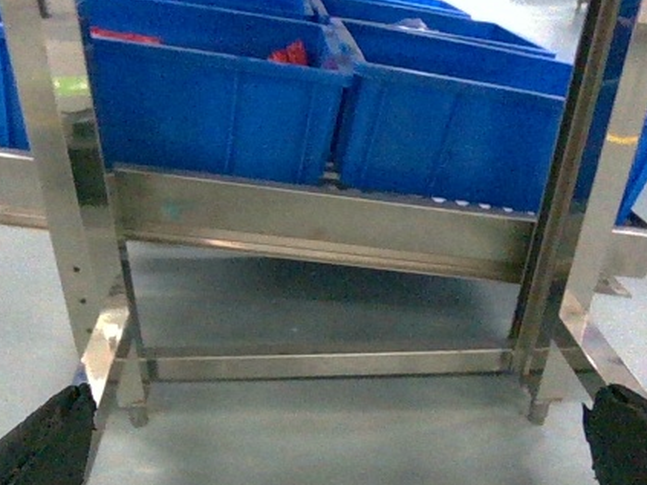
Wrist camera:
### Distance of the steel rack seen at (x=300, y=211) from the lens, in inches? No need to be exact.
around 33 inches

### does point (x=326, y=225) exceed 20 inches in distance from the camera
yes

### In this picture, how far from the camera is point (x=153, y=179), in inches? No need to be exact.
around 31 inches

